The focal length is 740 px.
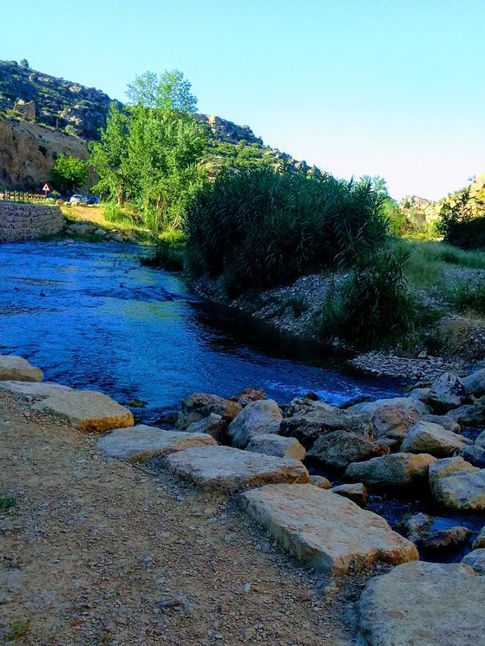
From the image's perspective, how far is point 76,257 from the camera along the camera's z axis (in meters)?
30.8

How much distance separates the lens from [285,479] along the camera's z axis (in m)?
5.47

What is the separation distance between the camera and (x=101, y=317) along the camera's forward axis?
56.3ft

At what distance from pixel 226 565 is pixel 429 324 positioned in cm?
1256

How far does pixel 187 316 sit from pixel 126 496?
13590mm

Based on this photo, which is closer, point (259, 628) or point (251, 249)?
point (259, 628)

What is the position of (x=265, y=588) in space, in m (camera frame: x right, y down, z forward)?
(0.12, 1.44, 3.89)

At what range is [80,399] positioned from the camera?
730 cm

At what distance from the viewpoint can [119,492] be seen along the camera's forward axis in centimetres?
509

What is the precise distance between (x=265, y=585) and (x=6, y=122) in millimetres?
67227

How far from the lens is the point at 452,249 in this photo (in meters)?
22.2

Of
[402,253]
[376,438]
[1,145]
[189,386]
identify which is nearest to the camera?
[376,438]

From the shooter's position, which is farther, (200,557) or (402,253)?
(402,253)

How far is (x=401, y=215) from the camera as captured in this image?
101 ft

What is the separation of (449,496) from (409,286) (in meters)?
10.9

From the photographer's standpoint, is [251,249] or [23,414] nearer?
[23,414]

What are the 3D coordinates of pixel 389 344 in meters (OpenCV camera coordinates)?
(3.12, 0.46, 15.41)

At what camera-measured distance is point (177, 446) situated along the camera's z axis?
19.9ft

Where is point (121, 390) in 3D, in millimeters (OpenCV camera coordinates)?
(-1767, 1007, 10902)

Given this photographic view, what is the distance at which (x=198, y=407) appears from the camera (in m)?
9.41

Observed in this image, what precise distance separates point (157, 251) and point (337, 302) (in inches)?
656

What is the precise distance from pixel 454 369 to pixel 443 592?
10.7m

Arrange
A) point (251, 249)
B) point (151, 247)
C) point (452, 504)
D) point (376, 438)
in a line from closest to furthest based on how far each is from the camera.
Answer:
point (452, 504)
point (376, 438)
point (251, 249)
point (151, 247)
